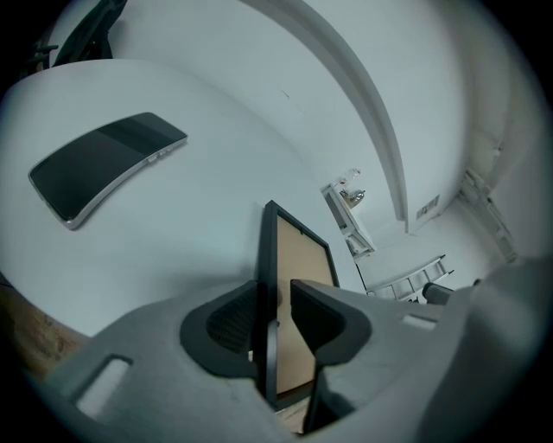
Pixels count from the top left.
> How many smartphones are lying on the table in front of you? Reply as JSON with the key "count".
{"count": 1}
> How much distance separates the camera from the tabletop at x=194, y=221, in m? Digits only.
0.096
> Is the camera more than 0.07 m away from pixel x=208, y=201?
Yes.
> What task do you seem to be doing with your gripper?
Grasping a dark-framed, flat rectangular object
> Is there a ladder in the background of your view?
Yes, there is a ladder in the background.
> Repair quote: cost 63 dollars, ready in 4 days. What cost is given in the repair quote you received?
63 dollars
